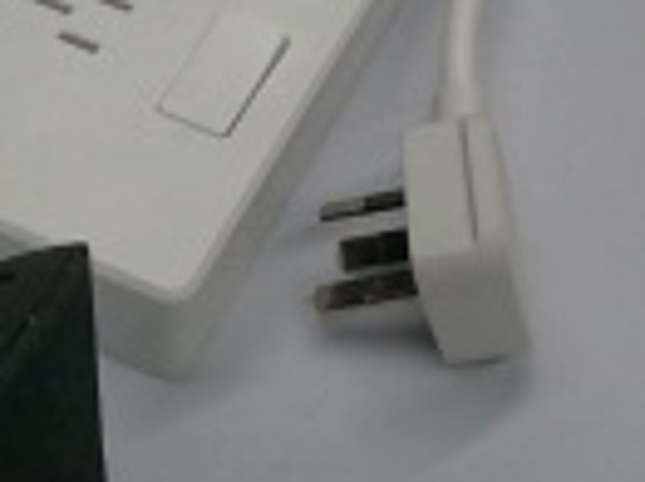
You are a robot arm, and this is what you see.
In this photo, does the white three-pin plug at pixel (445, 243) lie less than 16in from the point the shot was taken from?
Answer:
Yes
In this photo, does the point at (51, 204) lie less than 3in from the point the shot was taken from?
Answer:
No
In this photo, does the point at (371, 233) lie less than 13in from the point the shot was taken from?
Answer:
Yes
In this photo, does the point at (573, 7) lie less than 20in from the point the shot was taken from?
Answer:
Yes
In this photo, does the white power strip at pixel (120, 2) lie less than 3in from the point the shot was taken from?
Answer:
No
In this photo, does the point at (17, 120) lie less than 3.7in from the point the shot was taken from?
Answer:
No
